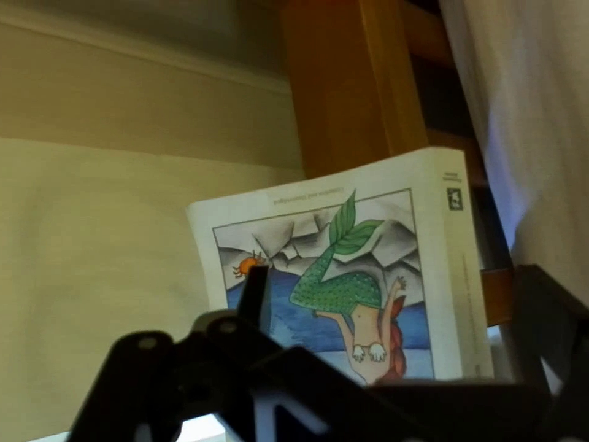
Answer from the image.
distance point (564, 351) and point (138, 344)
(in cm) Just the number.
11.5
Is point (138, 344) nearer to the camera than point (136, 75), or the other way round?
point (138, 344)
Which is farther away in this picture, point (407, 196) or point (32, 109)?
point (32, 109)
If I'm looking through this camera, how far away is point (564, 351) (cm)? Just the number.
12.5
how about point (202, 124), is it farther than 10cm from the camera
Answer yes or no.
yes
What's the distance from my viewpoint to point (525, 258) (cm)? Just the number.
29.9
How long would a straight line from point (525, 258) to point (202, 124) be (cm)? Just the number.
23.6
